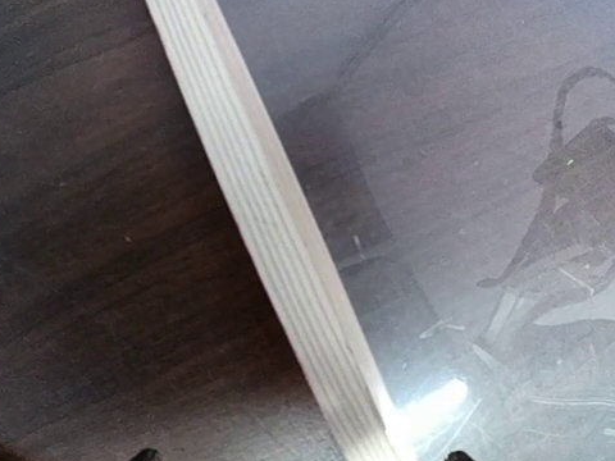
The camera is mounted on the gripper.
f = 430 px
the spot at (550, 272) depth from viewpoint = 0.14 metres
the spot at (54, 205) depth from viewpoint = 0.12 metres
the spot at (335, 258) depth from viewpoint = 0.13 metres
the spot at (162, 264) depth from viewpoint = 0.12 metres
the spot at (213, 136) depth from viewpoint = 0.13 metres
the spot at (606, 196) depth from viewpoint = 0.14 metres
